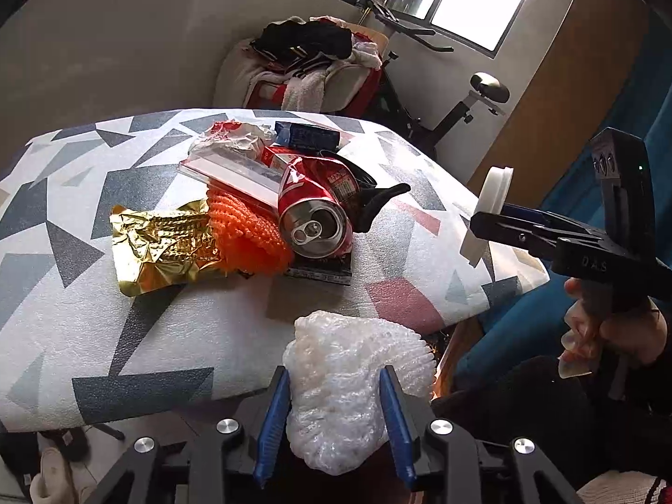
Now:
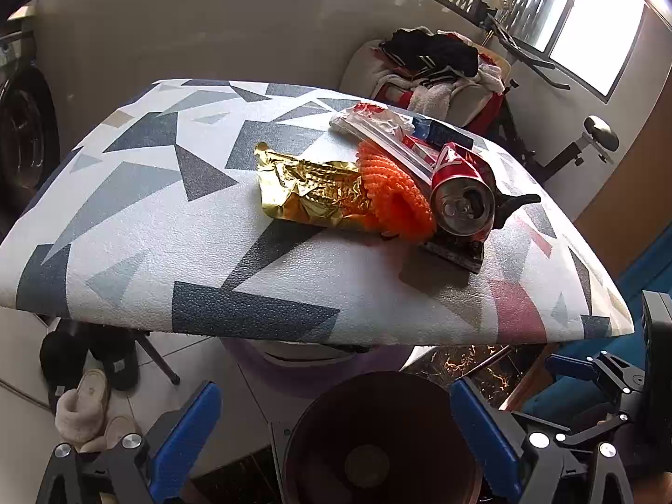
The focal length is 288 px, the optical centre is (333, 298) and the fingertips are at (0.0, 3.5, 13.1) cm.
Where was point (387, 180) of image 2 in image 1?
[226, 228]
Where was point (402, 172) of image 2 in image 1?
[242, 212]
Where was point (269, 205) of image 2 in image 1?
[125, 283]
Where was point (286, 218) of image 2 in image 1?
[144, 291]
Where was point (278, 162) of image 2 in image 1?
[130, 228]
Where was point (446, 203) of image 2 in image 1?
[296, 229]
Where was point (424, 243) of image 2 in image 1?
[287, 271]
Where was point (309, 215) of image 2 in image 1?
[167, 278]
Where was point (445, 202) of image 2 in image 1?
[295, 228]
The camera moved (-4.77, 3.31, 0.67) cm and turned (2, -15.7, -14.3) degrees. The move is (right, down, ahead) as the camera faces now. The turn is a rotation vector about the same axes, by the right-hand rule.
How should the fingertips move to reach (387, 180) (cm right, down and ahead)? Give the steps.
Match in image 1: (226, 228)
Lens distortion: too large to triangulate
Depth by eye ≈ 19.8 cm
Right of the camera ≈ 4.0 cm
Down from the camera ≈ -8.8 cm
From the fingertips = (right, down, depth) - fingertips = (4.0, -8.8, 19.8) - (0.0, 3.5, 13.1) = (4.0, -12.3, 6.7) cm
Would closing now pinch that exact spot? no
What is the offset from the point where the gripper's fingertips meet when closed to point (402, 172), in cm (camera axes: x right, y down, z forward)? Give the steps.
Match in image 1: (242, 212)
Lens distortion: too large to triangulate
Depth by eye ≈ 20.5 cm
Right of the camera ≈ 5.4 cm
Down from the camera ≈ -9.9 cm
From the fingertips = (right, down, depth) - fingertips = (5.4, -9.9, 20.5) - (0.0, 3.5, 13.1) = (5.4, -13.4, 7.4) cm
Would closing now pinch that exact spot? no
